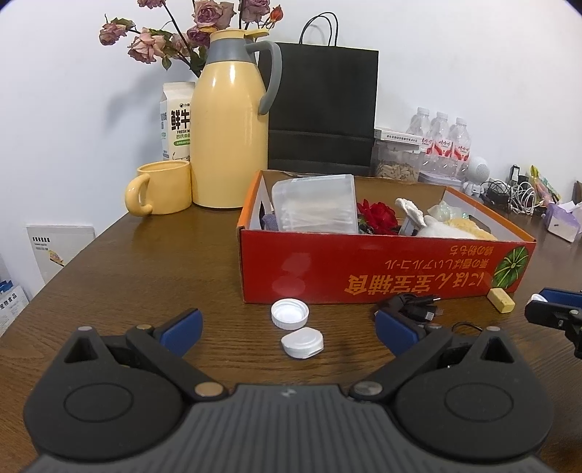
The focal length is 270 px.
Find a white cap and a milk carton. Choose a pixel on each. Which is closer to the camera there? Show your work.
White cap: at (290, 314), depth ≈ 21.1 cm
Milk carton: at (174, 104), depth ≈ 44.0 cm
Compare the depths: 21.1 < 44.0
Closer to the camera: white cap
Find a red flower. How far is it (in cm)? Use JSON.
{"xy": [381, 217], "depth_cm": 30.1}
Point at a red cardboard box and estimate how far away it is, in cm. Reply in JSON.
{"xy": [316, 268], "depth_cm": 21.5}
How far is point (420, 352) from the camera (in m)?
0.075
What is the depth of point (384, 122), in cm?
63.0
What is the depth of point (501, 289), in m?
0.238
